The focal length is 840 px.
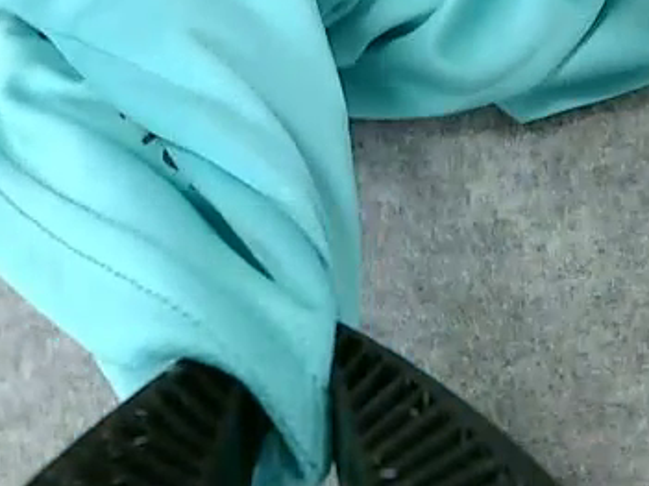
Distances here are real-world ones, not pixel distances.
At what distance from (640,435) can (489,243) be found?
0.078 meters

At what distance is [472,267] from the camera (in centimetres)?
27.8

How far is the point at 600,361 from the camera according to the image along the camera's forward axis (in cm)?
27.6

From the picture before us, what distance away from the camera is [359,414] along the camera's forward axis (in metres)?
0.113

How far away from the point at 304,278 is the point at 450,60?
120 millimetres

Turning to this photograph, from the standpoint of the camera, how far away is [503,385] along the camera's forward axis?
10.85 inches

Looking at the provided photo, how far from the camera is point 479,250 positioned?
278 millimetres

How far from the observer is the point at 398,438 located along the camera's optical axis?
0.348 ft

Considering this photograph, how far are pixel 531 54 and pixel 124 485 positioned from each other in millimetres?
179

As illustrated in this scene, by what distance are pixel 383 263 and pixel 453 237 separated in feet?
0.082

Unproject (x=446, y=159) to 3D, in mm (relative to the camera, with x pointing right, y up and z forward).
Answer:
(41, 28, 279)

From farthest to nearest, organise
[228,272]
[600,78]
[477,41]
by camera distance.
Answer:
[600,78]
[477,41]
[228,272]

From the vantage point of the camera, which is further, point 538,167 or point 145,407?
point 538,167

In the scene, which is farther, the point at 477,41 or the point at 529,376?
the point at 529,376

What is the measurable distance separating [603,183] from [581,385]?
0.066m

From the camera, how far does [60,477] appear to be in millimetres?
96

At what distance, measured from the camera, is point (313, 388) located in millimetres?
127

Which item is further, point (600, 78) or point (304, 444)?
point (600, 78)

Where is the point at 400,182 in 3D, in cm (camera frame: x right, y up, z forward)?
(2.5, 2.0, 27.9)

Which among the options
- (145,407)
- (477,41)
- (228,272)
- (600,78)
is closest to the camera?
(145,407)

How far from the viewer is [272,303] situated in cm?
13.1

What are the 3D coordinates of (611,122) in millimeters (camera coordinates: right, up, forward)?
(96, 40, 280)
